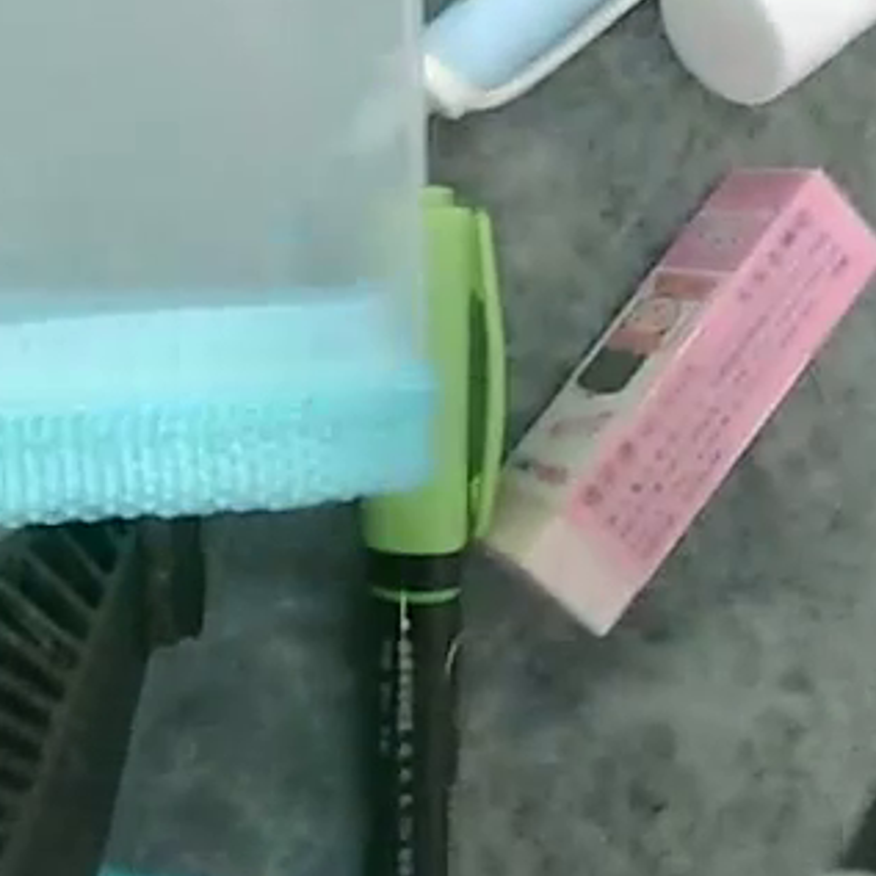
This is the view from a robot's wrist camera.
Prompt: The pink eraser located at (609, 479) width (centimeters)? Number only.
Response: 2.0

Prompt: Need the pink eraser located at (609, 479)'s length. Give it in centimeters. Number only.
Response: 5.6

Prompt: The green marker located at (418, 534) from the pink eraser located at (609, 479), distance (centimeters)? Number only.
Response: 2.2

